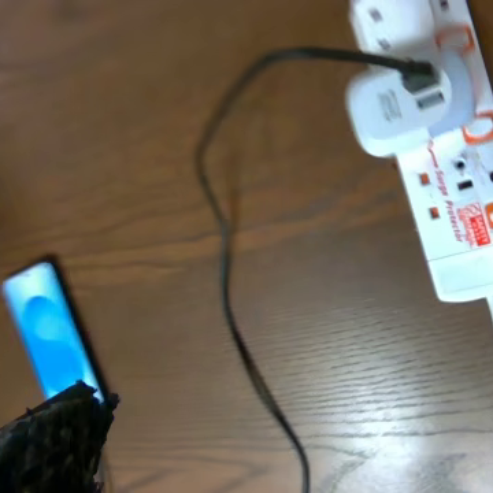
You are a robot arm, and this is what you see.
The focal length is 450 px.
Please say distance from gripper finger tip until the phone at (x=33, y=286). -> 0.425 metres.
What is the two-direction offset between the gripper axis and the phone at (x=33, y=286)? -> 0.266 metres to the left, 0.144 metres down.
